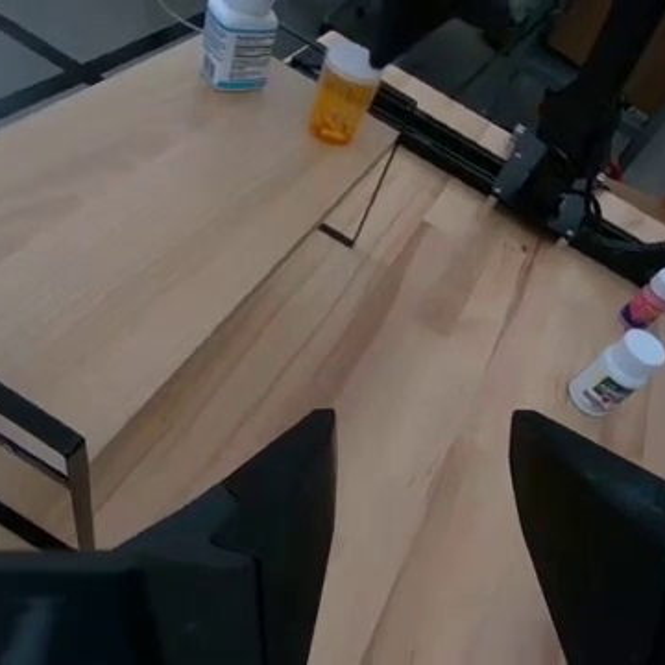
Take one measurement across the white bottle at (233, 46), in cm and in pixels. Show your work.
Actual size ≈ 5.5 cm
Endpoints: (202, 46), (272, 46)
Size in pixels = 272 - 202 = 70 px
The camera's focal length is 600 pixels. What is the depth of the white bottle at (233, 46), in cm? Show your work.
Distance = focal length · actual size / size in pixels = 600 · 5.5 / 70 = 47.1 cm
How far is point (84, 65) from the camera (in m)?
2.106
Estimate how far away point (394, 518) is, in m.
0.480
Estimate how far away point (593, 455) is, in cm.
8.5
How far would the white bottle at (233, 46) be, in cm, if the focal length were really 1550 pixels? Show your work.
Distance = focal length · actual size / size in pixels = 1550 · 5.5 / 70 = 121.8 cm
